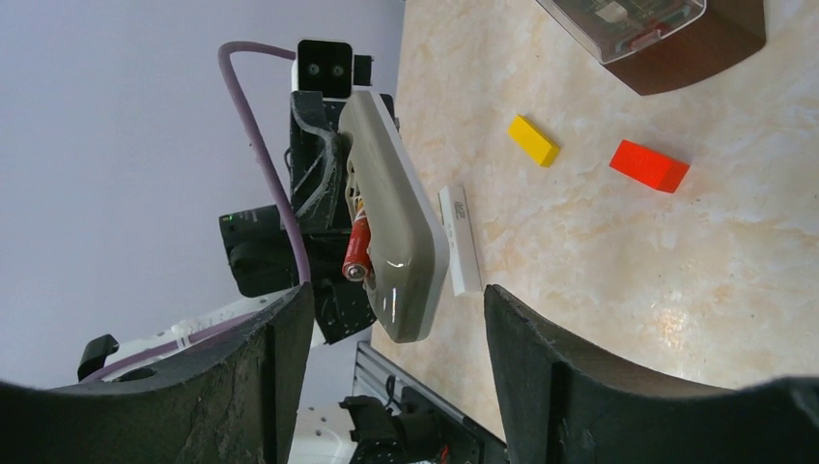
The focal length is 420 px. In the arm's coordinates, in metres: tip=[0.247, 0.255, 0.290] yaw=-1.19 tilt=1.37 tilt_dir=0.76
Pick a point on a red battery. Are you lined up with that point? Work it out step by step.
Red battery: pixel (356, 268)
Spot straight below the gripper: (398, 292)
Offset right in the image ≈ -0.010 m
Offset up in the image ≈ 0.009 m
Image right, in the arm's axes = (cos(yaw), sin(yaw)) = (cos(-1.19), sin(-1.19)) = (0.372, -0.928)
Image up, in the arm's axes = (-sin(yaw), cos(yaw)) = (0.928, 0.372)
Move = offset right × image right + offset up × image up = -0.010 × (0.372, -0.928) + 0.009 × (0.928, 0.372) = (0.005, 0.013) m
New position = tip + move = (0.247, 0.255) + (0.005, 0.013) = (0.252, 0.268) m
Distance to move = √(0.005² + 0.013²) = 0.014 m
Lined up (within 0.02 m)? 0.014 < 0.02, so yes
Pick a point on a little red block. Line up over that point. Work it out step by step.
Little red block: pixel (638, 161)
Spot straight below the gripper: (398, 292)
Offset right in the image ≈ -0.048 m (measured in the arm's xy plane; from this camera angle, the point appears right of the landing spot)
Offset up in the image ≈ 0.129 m
Image right, in the arm's axes = (cos(yaw), sin(yaw)) = (cos(-1.19), sin(-1.19)) = (0.372, -0.928)
Image up, in the arm's axes = (-sin(yaw), cos(yaw)) = (0.928, 0.372)
Move = offset right × image right + offset up × image up = -0.048 × (0.372, -0.928) + 0.129 × (0.928, 0.372) = (0.102, 0.093) m
New position = tip + move = (0.247, 0.255) + (0.102, 0.093) = (0.349, 0.348) m
Distance to move = √(0.102² + 0.093²) = 0.138 m
Lined up to begin with (within 0.02 m)? 0.138 ≥ 0.02, so no
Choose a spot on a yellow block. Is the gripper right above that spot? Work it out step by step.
Yellow block: pixel (536, 144)
Spot straight below the gripper: (398, 292)
Offset right in the image ≈ -0.161 m (measured in the arm's xy plane; from this camera angle, the point appears right of the landing spot)
Offset up in the image ≈ 0.199 m
Image right, in the arm's axes = (cos(yaw), sin(yaw)) = (cos(-1.19), sin(-1.19)) = (0.372, -0.928)
Image up, in the arm's axes = (-sin(yaw), cos(yaw)) = (0.928, 0.372)
Move = offset right × image right + offset up × image up = -0.161 × (0.372, -0.928) + 0.199 × (0.928, 0.372) = (0.125, 0.223) m
New position = tip + move = (0.247, 0.255) + (0.125, 0.223) = (0.372, 0.478) m
Distance to move = √(0.125² + 0.223²) = 0.256 m
Lined up (within 0.02 m)? 0.256 ≥ 0.02, so no
